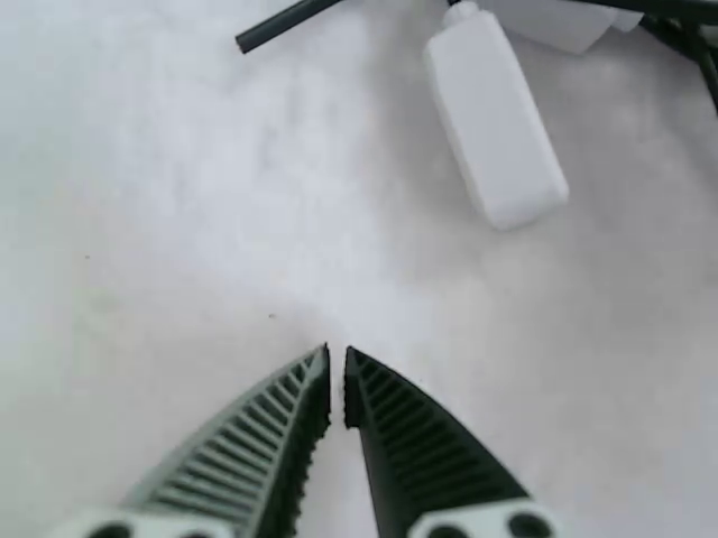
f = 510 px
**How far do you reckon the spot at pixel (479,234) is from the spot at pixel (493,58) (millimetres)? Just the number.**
47

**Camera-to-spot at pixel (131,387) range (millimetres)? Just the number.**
148

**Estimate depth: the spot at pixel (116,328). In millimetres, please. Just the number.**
149

